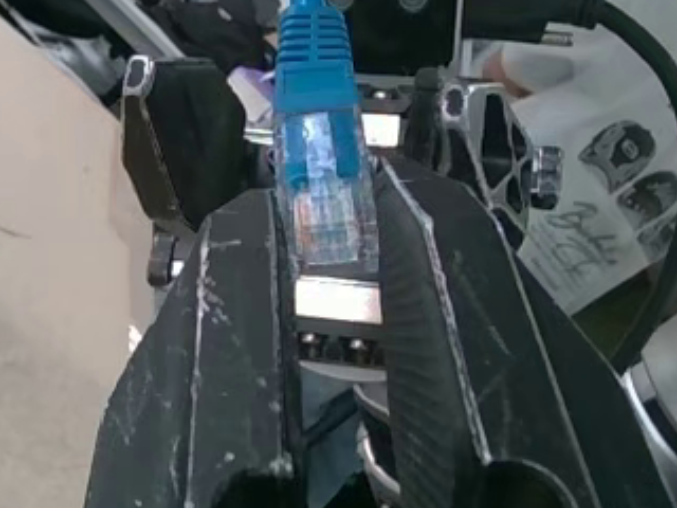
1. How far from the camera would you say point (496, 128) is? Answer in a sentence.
Point (496, 128) lies at roughly 18 cm from the camera.
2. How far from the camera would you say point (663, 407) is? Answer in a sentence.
Point (663, 407) lies at roughly 35 cm from the camera.
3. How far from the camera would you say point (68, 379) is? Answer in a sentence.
Point (68, 379) lies at roughly 40 cm from the camera.
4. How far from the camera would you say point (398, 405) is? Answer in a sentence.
Point (398, 405) lies at roughly 9 cm from the camera.
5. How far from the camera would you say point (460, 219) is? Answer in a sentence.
Point (460, 219) lies at roughly 8 cm from the camera.
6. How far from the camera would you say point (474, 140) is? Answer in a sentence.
Point (474, 140) lies at roughly 17 cm from the camera.
